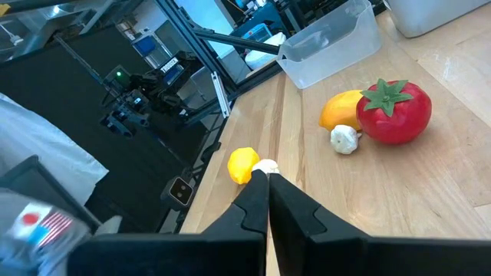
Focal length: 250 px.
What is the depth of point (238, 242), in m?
0.035
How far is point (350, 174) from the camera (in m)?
0.287
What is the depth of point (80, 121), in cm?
175.0
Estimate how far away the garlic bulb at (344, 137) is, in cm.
31.2
